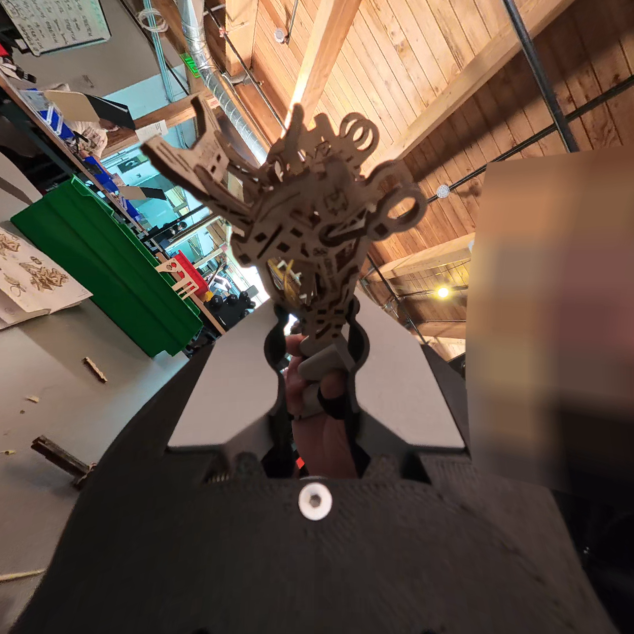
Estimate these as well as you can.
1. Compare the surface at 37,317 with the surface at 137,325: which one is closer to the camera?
In this photo, of the surface at 37,317 and the surface at 137,325, the one closer to the camera is the surface at 37,317.
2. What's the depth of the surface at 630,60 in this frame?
The depth of the surface at 630,60 is 152.9 cm.
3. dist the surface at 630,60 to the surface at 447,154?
distance from the surface at 630,60 to the surface at 447,154 is roughly 122.4 cm
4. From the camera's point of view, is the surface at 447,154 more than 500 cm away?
no
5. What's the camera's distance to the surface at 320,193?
Along the camera's viewing axis, the surface at 320,193 is 8.0 cm out.
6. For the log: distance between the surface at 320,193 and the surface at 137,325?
The 3D distance between the surface at 320,193 and the surface at 137,325 comes to 46.8 cm.
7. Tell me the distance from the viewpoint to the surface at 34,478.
Seen from the camera, the surface at 34,478 lies at a depth of 15.2 cm.
